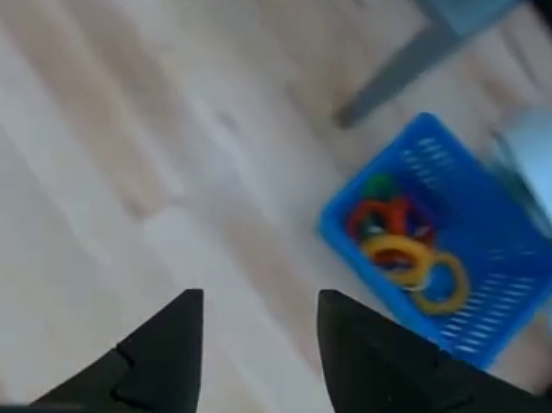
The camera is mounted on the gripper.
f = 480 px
### Teleop here, how wide is the blue basket at pixel (515, 263) so I can set the jaws? [cm]
15.2 cm

### What's the depth to the blue basket at pixel (515, 263)? [cm]
36.7 cm

